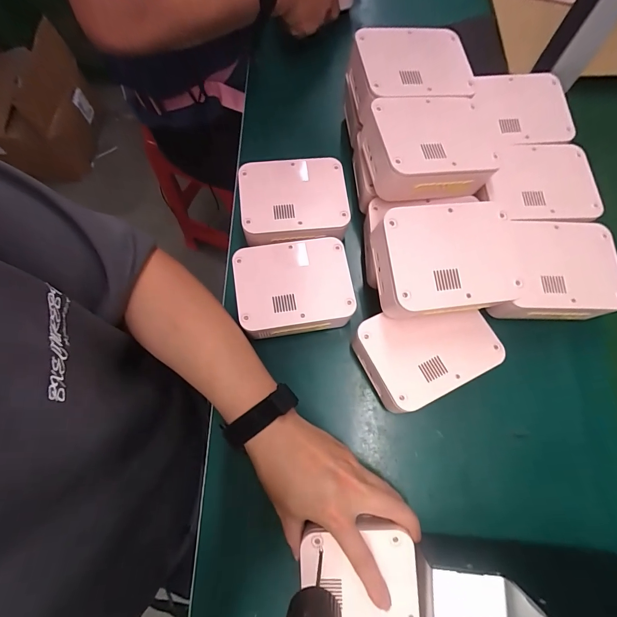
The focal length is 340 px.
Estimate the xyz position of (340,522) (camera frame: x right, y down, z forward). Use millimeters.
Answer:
(26, 174, 274)

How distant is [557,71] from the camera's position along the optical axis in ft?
1.40

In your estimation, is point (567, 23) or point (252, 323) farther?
point (567, 23)

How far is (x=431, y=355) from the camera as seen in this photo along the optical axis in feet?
1.10

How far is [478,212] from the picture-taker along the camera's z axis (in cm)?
32.4

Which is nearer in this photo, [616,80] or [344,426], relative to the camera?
[344,426]

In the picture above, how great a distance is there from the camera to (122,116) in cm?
146.2

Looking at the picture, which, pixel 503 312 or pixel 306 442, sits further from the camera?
pixel 503 312

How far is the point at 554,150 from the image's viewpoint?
1.296ft

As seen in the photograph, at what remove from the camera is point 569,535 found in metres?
0.32

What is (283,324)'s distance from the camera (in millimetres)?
362

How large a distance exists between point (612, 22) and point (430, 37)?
0.19m

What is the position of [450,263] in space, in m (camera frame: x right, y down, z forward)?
(0.129, -0.040, 0.310)

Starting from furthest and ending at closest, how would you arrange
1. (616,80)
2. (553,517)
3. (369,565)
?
(616,80) > (553,517) > (369,565)

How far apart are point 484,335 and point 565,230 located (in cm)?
15.0

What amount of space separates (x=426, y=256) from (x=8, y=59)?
1600 millimetres

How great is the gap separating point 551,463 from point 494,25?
627mm

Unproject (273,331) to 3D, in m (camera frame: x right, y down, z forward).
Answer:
(-0.038, 0.025, 0.370)

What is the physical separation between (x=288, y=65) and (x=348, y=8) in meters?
0.15

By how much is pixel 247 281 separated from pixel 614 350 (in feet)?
1.40

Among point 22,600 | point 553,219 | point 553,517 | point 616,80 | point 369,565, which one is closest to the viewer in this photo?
point 22,600

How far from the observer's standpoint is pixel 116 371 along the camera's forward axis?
30.7 centimetres

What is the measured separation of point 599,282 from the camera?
0.35 metres
